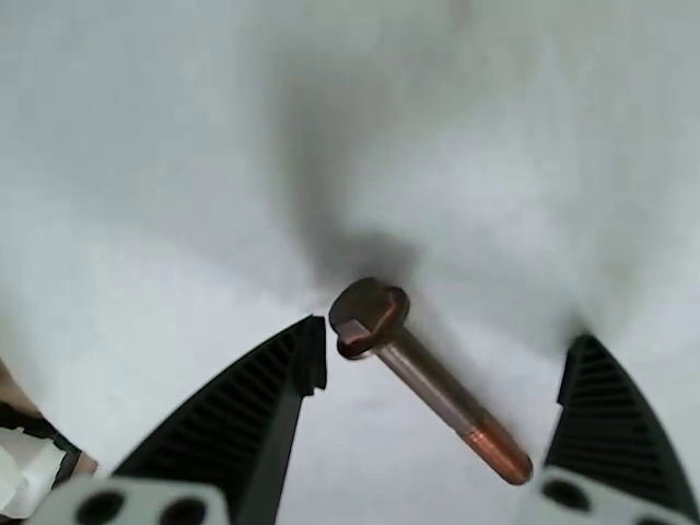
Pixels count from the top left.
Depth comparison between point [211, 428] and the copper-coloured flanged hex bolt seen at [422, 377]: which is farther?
the copper-coloured flanged hex bolt seen at [422, 377]

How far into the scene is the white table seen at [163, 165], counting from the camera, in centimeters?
11.9 cm

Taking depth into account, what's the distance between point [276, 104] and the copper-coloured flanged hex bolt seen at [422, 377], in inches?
2.8 in

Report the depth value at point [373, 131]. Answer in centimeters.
9.9 cm

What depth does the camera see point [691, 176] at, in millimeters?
86 mm

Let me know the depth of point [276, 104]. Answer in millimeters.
102 mm

